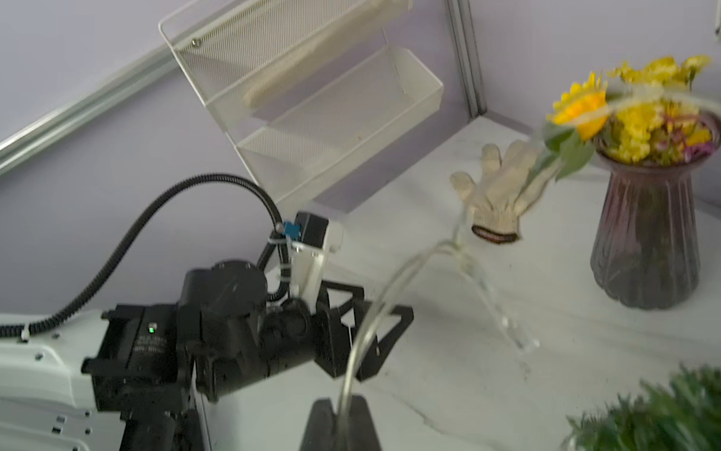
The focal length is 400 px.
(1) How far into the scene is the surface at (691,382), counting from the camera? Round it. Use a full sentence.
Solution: The surface at (691,382) lies at roughly 17 centimeters from the camera.
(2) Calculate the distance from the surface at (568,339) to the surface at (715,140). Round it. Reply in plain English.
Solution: Straight-line distance, the surface at (568,339) to the surface at (715,140): 26 centimeters.
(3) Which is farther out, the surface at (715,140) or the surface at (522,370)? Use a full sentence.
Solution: Of the surface at (715,140) and the surface at (522,370), the one farther from the camera is the surface at (522,370).
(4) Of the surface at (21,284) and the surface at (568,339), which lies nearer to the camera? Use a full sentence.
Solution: Between the surface at (21,284) and the surface at (568,339), the one that comes first in depth is the surface at (568,339).
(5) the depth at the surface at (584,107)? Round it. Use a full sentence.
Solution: From the viewpoint of this photo, the surface at (584,107) is 37 centimeters away.
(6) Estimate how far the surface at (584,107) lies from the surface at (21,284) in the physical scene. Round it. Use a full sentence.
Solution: The Euclidean distance from the surface at (21,284) to the surface at (584,107) measures 80 centimeters.
